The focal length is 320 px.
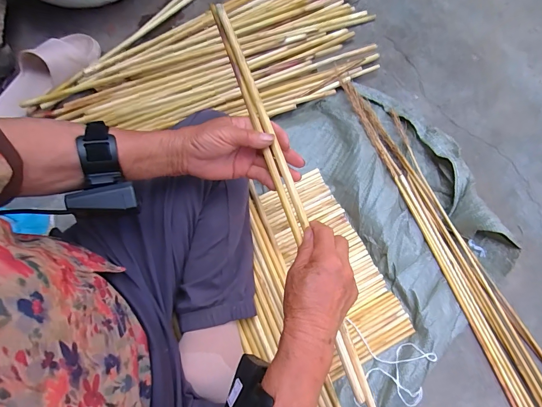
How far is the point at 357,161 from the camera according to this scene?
56.7cm

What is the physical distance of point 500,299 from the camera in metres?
0.491

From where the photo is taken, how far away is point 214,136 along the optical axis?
36.8 centimetres

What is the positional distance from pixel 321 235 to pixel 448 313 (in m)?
0.312

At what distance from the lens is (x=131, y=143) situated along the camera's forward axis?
35.7 centimetres

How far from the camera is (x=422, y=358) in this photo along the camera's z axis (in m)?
0.459

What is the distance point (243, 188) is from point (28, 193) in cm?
25.2

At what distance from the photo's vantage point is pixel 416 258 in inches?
20.69

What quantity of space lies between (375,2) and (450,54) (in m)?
0.210

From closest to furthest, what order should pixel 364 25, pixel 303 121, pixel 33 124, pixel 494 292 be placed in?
1. pixel 33 124
2. pixel 494 292
3. pixel 303 121
4. pixel 364 25

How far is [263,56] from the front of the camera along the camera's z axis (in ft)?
2.236

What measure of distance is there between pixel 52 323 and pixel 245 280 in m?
0.278

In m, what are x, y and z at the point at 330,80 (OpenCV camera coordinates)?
(0.121, -0.246, 0.648)

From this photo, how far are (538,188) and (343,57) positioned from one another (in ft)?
1.459

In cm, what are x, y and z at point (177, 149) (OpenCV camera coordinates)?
(-10.5, -6.0, 37.0)

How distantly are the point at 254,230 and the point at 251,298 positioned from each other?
11.4 cm

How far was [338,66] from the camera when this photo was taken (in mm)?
664

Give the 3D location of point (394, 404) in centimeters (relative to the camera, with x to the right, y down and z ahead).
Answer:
(18.1, 29.5, 45.3)

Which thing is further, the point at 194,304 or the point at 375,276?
the point at 375,276

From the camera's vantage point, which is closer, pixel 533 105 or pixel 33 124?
pixel 33 124

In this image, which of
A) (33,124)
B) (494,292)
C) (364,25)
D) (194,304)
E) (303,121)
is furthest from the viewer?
(364,25)

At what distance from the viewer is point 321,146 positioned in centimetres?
61.0
